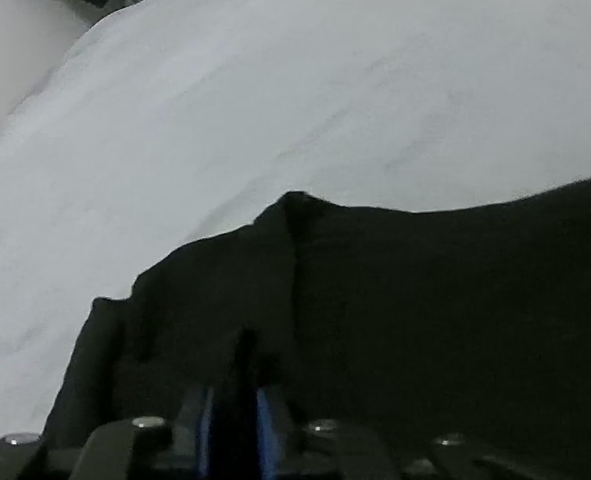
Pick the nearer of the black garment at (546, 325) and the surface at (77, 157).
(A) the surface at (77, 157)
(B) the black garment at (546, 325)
B

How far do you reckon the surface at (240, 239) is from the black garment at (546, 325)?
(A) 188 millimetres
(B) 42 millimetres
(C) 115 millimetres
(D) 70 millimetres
C

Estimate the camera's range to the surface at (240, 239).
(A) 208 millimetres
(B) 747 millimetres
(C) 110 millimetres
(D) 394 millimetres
A

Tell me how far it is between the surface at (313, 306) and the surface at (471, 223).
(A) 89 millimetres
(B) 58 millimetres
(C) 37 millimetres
B

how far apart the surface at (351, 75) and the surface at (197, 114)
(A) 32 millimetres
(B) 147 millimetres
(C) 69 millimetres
B

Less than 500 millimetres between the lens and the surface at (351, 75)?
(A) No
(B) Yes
B

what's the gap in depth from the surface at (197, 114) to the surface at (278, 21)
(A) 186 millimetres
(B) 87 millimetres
B

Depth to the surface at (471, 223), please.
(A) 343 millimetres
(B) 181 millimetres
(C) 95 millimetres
B

